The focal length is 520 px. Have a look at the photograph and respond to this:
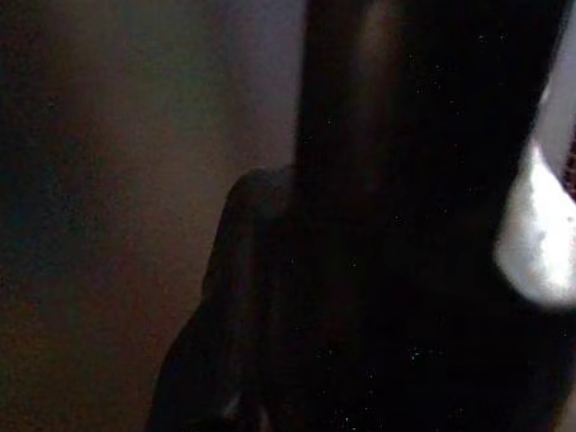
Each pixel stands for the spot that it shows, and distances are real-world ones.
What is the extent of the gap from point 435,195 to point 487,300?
0.01m

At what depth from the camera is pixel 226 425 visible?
61 millimetres

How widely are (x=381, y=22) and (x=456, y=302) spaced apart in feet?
0.10

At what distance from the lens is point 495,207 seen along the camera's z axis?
0.06m

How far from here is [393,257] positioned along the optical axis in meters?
0.06

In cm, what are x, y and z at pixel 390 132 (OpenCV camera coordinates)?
(1.1, -0.9, 5.6)

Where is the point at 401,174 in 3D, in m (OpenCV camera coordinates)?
(0.012, -0.005, 0.057)

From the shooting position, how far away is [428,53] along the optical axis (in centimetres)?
5.4

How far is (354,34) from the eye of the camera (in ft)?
0.18

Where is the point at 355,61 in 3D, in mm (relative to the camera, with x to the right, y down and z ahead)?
(7, -17, 56)

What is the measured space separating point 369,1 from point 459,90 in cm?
1.3

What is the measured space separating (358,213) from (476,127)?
1.6cm

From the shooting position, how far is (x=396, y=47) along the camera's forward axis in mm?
54

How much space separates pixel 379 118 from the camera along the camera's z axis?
5.6 centimetres

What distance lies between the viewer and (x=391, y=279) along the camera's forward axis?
0.06m

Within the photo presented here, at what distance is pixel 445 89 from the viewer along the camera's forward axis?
5.5 centimetres
